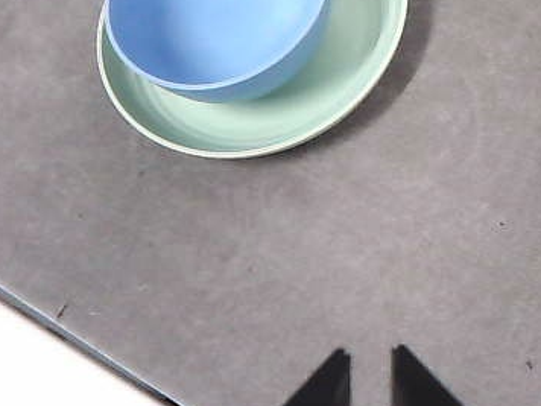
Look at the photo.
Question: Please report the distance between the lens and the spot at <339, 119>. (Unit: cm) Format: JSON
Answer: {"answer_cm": 39.2}

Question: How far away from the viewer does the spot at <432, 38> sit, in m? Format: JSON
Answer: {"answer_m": 0.411}

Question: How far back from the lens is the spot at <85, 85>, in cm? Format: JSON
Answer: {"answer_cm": 47.7}

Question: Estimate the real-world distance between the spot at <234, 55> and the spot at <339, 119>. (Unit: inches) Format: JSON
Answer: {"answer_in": 3.5}

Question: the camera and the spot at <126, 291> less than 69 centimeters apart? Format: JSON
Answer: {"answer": true}

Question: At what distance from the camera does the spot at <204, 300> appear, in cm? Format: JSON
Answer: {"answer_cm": 39.5}

